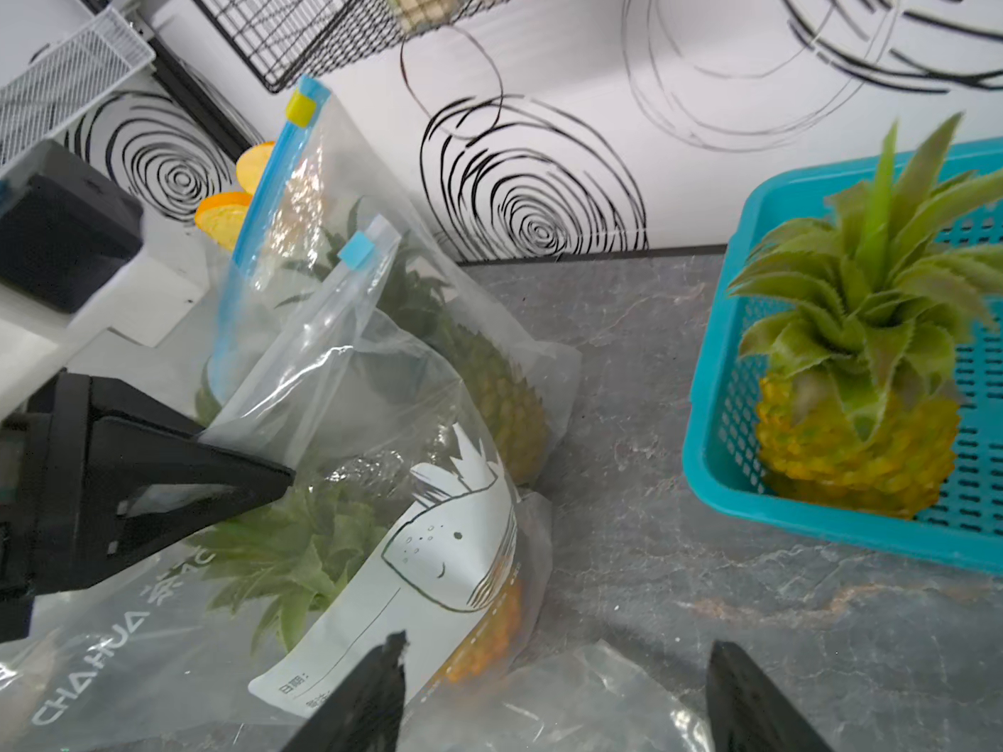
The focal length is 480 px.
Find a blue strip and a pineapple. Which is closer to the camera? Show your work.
Blue strip: pixel (292, 143), depth ≈ 24.5 cm
Pineapple: pixel (883, 294), depth ≈ 18.3 cm
Depths: 18.3 < 24.5
Closer to the camera: pineapple
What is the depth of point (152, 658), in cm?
20.0
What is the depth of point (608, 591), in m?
0.356
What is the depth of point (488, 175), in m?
0.597
